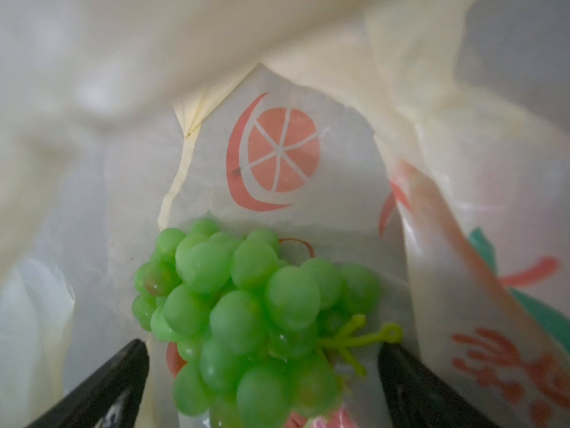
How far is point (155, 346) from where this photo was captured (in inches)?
5.42

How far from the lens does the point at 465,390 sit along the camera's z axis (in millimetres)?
75

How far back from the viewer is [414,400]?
77mm

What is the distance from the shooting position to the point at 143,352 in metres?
0.087

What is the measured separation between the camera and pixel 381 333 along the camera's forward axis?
0.302 feet

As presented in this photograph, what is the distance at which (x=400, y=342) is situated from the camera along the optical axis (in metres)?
0.091
